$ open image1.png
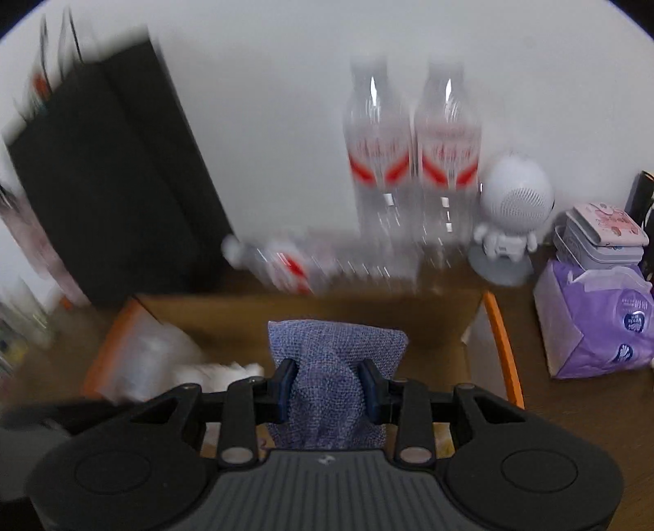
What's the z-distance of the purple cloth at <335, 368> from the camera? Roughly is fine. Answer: I'd estimate 12 cm.
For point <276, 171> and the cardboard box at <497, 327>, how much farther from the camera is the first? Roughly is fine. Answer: 14 cm.
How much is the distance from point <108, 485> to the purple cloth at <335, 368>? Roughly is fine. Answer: That's roughly 10 cm.
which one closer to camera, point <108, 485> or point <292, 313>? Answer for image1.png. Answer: Point <108, 485> is closer.
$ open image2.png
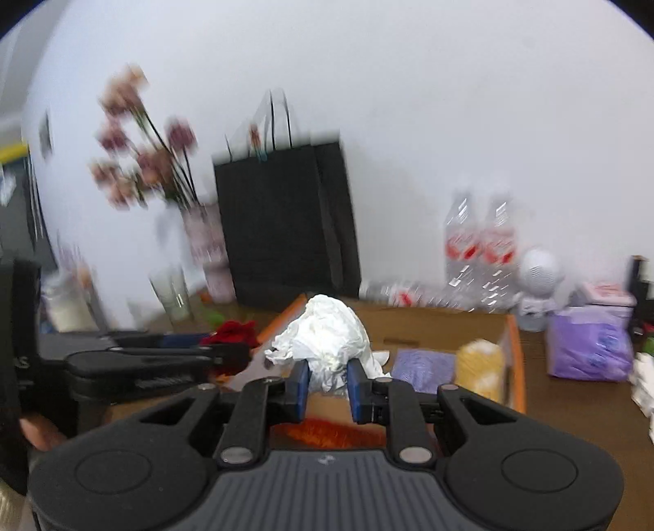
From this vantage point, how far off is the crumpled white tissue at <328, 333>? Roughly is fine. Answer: 15 cm, roughly.
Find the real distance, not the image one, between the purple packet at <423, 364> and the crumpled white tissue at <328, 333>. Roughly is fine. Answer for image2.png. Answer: Just about 25 cm.
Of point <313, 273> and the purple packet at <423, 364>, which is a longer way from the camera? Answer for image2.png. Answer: The more distant is point <313, 273>.
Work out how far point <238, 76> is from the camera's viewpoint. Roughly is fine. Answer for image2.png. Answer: That's 54 cm.
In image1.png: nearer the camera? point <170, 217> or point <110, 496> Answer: It's point <110, 496>.
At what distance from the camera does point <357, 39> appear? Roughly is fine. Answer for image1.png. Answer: Somewhere near 20 cm.
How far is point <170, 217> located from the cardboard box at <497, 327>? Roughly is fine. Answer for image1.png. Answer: Around 31 cm.
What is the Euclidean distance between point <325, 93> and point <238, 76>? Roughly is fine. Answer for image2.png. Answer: That's roughly 23 cm.
